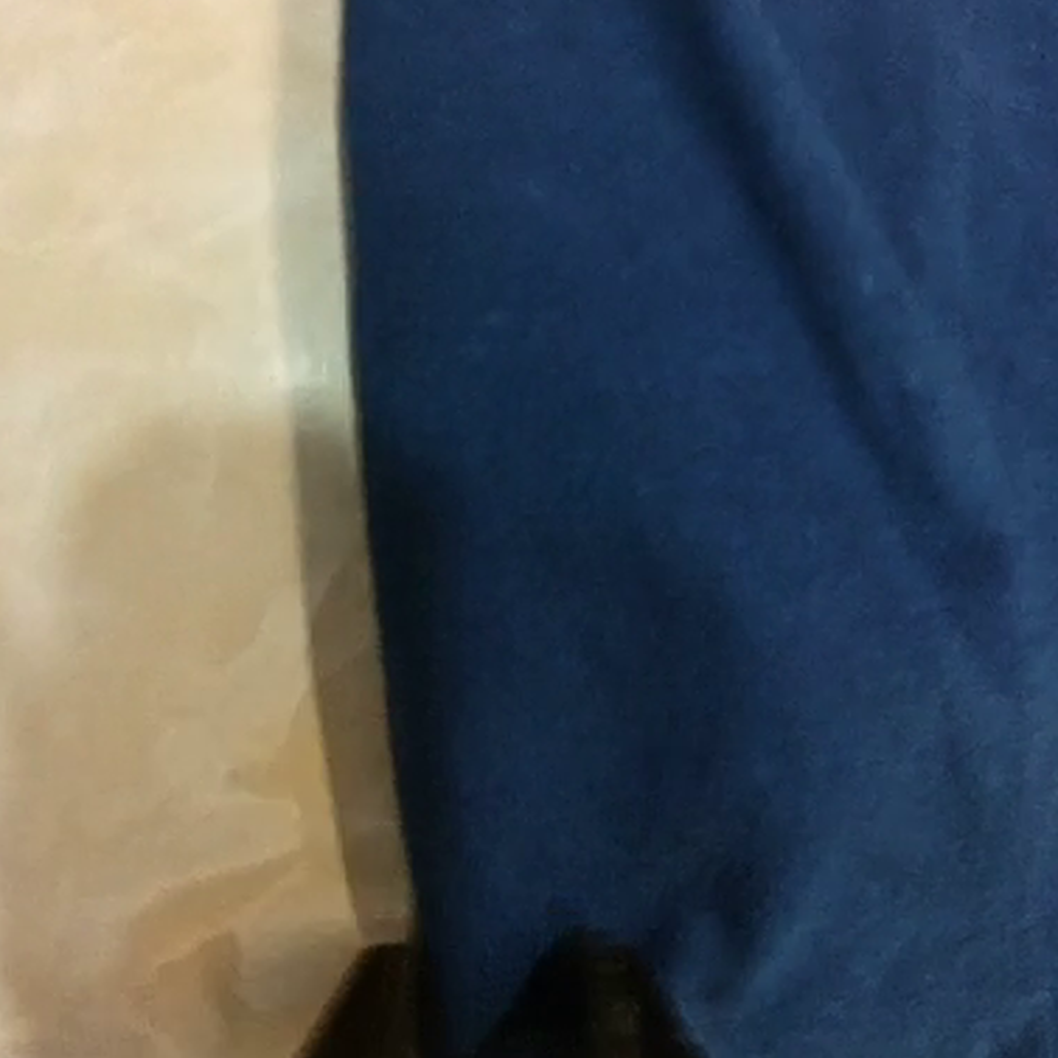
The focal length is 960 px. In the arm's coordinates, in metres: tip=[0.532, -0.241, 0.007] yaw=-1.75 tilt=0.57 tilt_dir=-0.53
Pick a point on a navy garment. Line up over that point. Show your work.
Navy garment: at (874, 228)
Going straight down, the gripper lands at: (486, 970)
Gap right in the picture ≈ 0.044 m
Gap up in the picture ≈ 0.086 m
Picture right, in the arm's axes = (cos(yaw), sin(yaw)) = (cos(-1.75), sin(-1.75)) = (-0.178, -0.984)
Picture up, in the arm's axes = (-sin(yaw), cos(yaw)) = (0.984, -0.178)
Move = gap right × picture right + gap up × picture up = 0.044 × (-0.178, -0.984) + 0.086 × (0.984, -0.178) = (0.077, -0.059) m
New position = tip + move = (0.532, -0.241) + (0.077, -0.059) = (0.609, -0.300) m
Distance to move = √(0.077² + (-0.059)²) = 0.097 m
Already lined up (within 0.02 m)? 0.097 ≥ 0.02, so no
